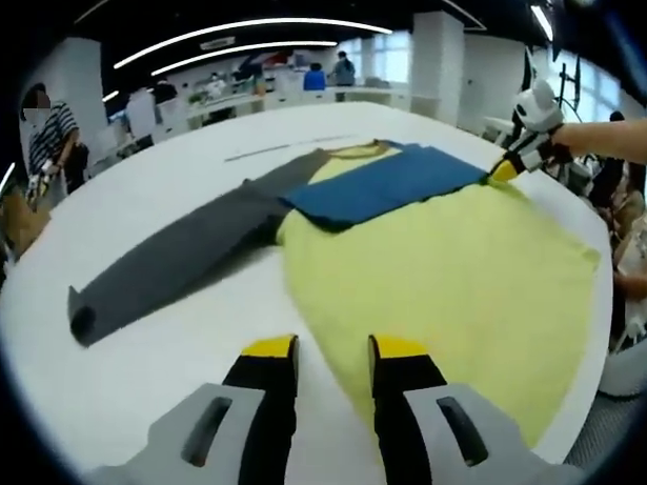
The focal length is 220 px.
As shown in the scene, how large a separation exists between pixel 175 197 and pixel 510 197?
20.30 inches

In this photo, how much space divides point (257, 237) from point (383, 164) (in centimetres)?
19.7

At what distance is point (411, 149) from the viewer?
340mm

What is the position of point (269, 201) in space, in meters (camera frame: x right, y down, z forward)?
(-0.059, -0.045, 0.236)

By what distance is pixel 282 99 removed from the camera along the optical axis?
190.9 centimetres

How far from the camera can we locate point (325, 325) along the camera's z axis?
13.1 centimetres

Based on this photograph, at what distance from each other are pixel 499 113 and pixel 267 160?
455.5 cm

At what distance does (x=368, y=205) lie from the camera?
0.217 metres

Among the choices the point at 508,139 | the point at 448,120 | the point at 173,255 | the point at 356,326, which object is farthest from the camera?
the point at 448,120

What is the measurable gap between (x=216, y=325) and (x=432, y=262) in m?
0.168

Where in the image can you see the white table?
(134,357)

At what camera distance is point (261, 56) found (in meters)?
3.874

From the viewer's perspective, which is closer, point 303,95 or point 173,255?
point 173,255

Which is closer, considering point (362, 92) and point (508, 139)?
point (508, 139)

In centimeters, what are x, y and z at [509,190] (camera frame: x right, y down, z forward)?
(29.9, -8.4, 26.1)

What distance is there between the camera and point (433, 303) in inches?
5.30

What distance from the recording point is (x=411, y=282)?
15.0 cm

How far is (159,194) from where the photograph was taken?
306 millimetres
